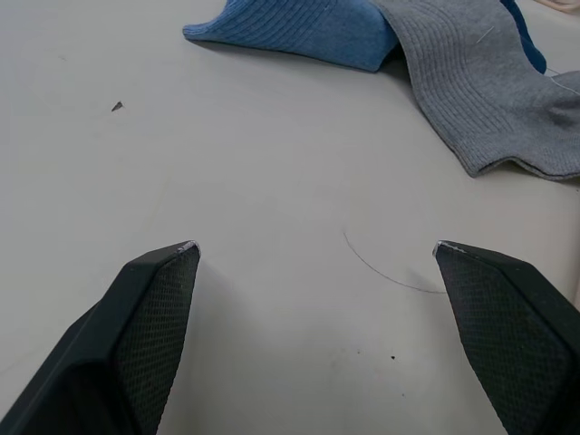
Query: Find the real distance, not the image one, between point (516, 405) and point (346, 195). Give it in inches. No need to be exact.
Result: Somewhere around 4 inches.
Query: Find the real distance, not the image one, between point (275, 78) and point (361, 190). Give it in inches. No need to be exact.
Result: Somewhere around 3 inches.
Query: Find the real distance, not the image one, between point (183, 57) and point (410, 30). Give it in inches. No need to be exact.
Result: Somewhere around 5 inches.
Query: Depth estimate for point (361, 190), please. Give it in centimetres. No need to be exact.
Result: I'd say 15 centimetres.
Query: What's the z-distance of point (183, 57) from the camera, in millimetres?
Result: Depth: 180 millimetres.
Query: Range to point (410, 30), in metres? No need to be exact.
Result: It's 0.18 metres away.
